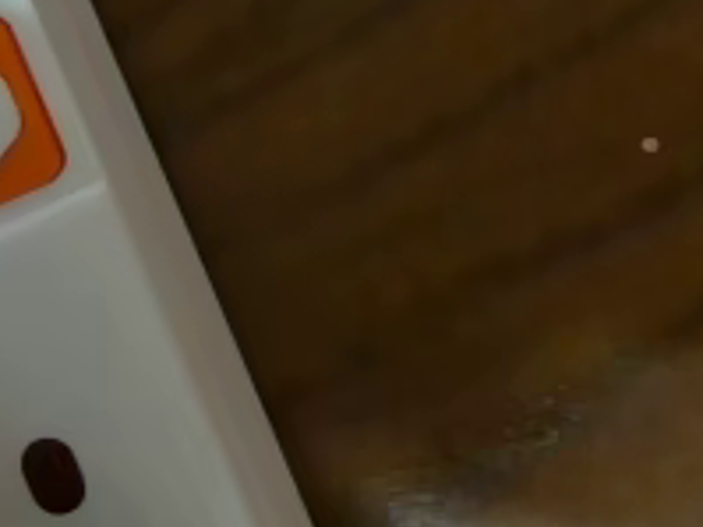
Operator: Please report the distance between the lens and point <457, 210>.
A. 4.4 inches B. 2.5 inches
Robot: A
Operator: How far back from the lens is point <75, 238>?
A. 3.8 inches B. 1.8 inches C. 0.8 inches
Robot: A
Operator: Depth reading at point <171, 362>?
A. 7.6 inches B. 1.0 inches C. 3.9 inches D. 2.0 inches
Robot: C
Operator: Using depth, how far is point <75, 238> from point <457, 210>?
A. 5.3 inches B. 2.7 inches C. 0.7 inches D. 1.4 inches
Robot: D
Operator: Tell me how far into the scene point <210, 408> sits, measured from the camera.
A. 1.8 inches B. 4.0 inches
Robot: B
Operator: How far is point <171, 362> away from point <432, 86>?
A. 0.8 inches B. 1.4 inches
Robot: B
